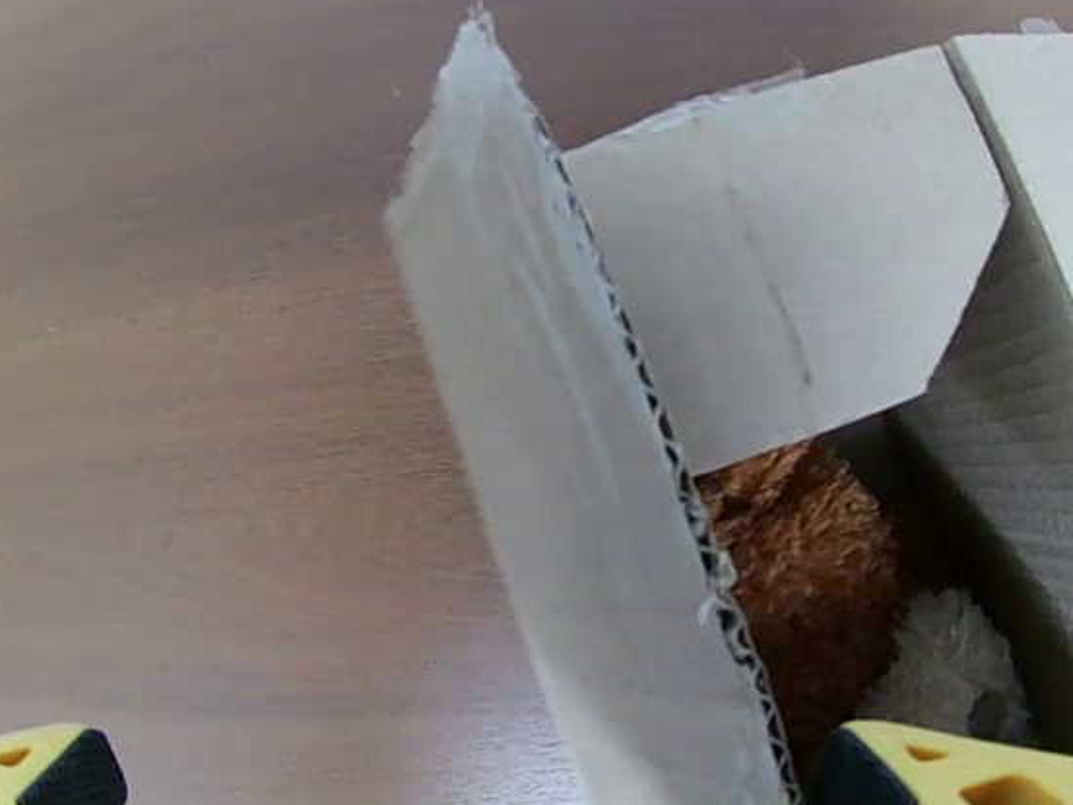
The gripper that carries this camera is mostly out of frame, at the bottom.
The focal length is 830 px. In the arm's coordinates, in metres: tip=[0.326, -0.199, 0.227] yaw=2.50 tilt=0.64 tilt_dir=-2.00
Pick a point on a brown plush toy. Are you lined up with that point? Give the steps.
Brown plush toy: pixel (823, 584)
Where the gripper would land if it went straight down: (566, 575)
Gap right in the image ~ 0.078 m
Gap up in the image ~ 0.004 m
Image right, in the arm's axes = (cos(yaw), sin(yaw)) = (cos(2.50), sin(2.50)) = (-0.801, 0.598)
Image up, in the arm's axes = (-sin(yaw), cos(yaw)) = (-0.598, -0.801)
Move = gap right * image right + gap up * image up = 0.078 * (-0.801, 0.598) + 0.004 * (-0.598, -0.801) = (-0.065, 0.043) m
Target = tip + move = (0.326, -0.199) + (-0.065, 0.043) = (0.261, -0.156) m
Distance to move = sqrt((-0.065)**2 + 0.043**2) = 0.078 m
Lined up (within 0.02 m)? 0.078 >= 0.02, so no
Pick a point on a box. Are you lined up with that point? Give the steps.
Box: pixel (829, 264)
Where the gripper would land if it went straight down: (566, 575)
Gap right in the image ~ 0.058 m
Gap up in the image ~ 0.076 m
Image right, in the arm's axes = (cos(yaw), sin(yaw)) = (cos(2.50), sin(2.50)) = (-0.801, 0.598)
Image up, in the arm's axes = (-sin(yaw), cos(yaw)) = (-0.598, -0.801)
Move = gap right * image right + gap up * image up = 0.058 * (-0.801, 0.598) + 0.076 * (-0.598, -0.801) = (-0.092, -0.026) m
Target = tip + move = (0.326, -0.199) + (-0.092, -0.026) = (0.234, -0.225) m
Distance to move = sqrt((-0.092)**2 + (-0.026)**2) = 0.096 m
Lined up (within 0.02 m)? 0.096 >= 0.02, so no
